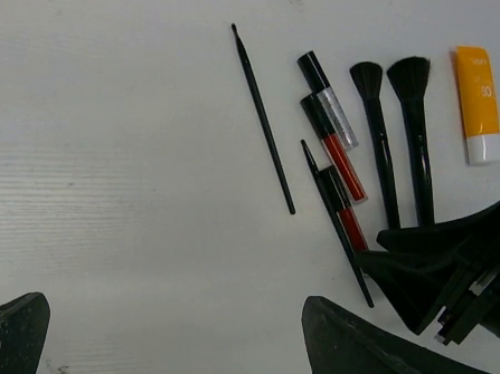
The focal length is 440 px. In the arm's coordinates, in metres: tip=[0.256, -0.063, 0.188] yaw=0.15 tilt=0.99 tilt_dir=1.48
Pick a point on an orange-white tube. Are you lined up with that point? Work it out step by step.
Orange-white tube: pixel (478, 103)
Spot straight below the gripper: (98, 289)
Offset right in the picture ≈ 0.352 m
Offset up in the picture ≈ 0.179 m
Picture right, in the arm's axes = (cos(yaw), sin(yaw)) = (cos(0.15), sin(0.15)) = (0.989, 0.149)
Picture up, in the arm's axes = (-sin(yaw), cos(yaw)) = (-0.149, 0.989)
Move = offset right × picture right + offset up × picture up = 0.352 × (0.989, 0.149) + 0.179 × (-0.149, 0.989) = (0.321, 0.229) m
Goal = tip + move = (0.256, -0.063) + (0.321, 0.229) = (0.577, 0.166) m
Length of the move = √(0.321² + 0.229²) = 0.394 m
Lined up (within 0.02 m)? 0.394 ≥ 0.02, so no
